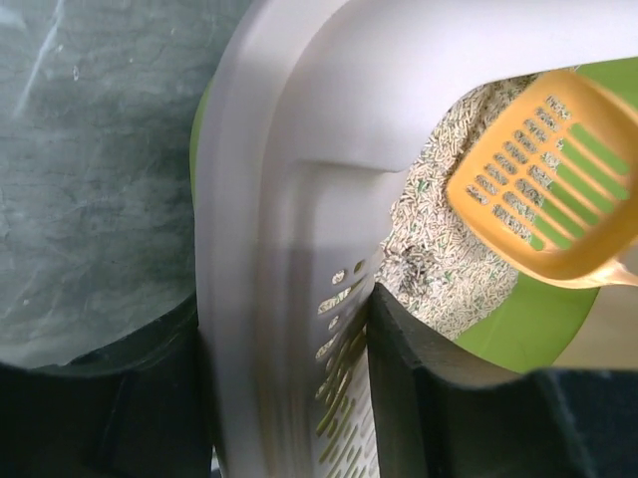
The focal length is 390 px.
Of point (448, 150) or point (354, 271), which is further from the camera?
point (448, 150)

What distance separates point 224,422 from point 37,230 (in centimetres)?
10.8

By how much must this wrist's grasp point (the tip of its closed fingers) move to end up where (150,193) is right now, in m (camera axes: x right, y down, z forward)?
(-0.067, -0.039, 0.020)

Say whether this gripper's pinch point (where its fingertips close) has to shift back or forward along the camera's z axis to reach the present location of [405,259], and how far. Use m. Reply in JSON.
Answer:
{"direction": "forward", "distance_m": 0.110}

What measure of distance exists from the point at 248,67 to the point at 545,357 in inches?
14.07

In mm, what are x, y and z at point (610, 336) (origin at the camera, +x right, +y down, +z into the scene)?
(237, 77, 312)

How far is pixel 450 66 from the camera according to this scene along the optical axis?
0.093 metres

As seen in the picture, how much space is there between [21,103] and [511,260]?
257 mm

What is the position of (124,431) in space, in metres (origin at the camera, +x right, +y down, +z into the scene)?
(-0.033, 0.033, 0.066)

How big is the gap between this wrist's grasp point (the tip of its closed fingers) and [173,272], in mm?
75

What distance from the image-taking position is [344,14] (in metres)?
0.084

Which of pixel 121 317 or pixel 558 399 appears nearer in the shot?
pixel 558 399

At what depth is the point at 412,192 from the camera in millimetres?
237

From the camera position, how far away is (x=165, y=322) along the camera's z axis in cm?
9.9

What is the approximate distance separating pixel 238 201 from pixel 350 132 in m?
0.030

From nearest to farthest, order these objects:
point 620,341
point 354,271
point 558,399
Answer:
1. point 558,399
2. point 354,271
3. point 620,341

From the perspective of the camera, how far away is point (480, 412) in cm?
5.0

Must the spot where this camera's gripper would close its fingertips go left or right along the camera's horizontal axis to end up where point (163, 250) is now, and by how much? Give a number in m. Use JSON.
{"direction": "left", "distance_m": 0.066}

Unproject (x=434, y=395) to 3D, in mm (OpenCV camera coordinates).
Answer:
(20, 27, 67)

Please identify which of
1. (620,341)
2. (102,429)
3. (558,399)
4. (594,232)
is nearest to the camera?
(558,399)

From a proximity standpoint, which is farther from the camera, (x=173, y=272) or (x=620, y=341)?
(x=620, y=341)

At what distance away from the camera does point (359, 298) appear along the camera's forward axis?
0.388 feet

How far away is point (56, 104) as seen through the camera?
14.0 centimetres

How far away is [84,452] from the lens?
60 millimetres

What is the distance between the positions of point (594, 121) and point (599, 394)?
9.72 inches

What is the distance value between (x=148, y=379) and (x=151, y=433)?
12mm

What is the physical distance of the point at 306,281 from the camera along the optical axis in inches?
3.82
